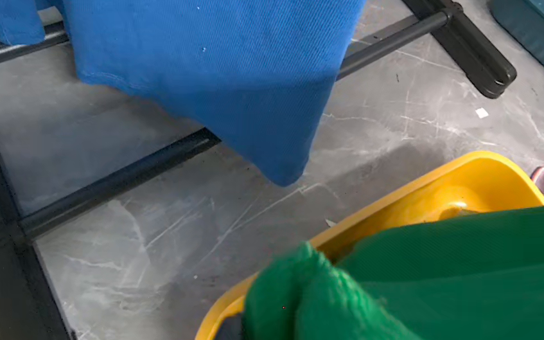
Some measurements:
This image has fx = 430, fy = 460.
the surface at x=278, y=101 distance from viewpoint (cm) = 31.5
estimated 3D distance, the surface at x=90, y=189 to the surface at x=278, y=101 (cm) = 16.8
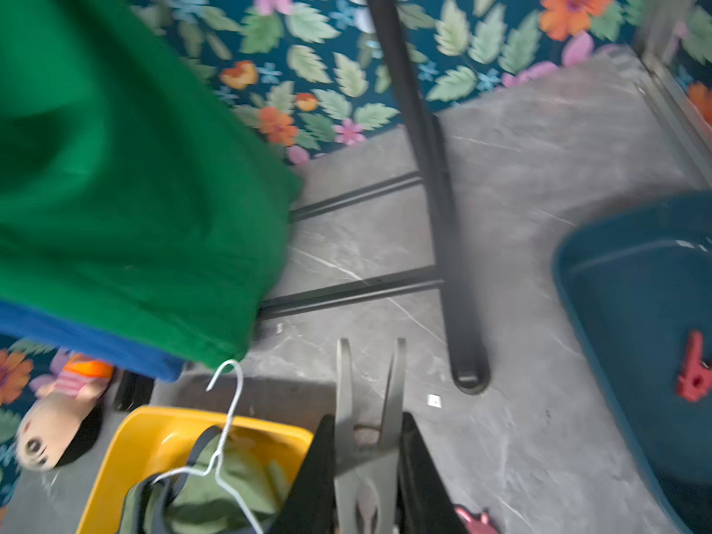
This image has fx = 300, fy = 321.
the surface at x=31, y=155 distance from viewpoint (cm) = 22.7
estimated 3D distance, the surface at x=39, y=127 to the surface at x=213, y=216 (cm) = 15.9
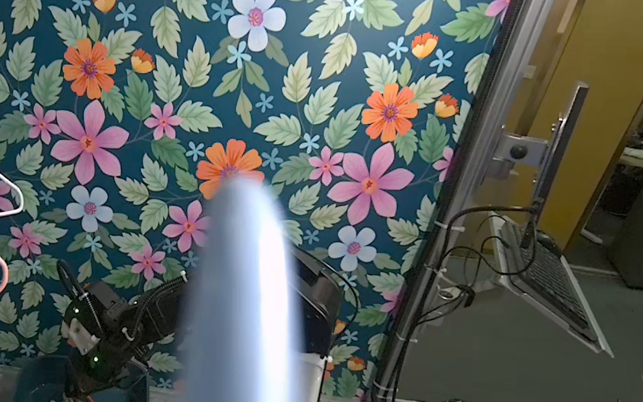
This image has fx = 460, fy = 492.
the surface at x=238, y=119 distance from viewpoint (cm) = 82.5
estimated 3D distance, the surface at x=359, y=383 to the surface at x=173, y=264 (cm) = 49.9
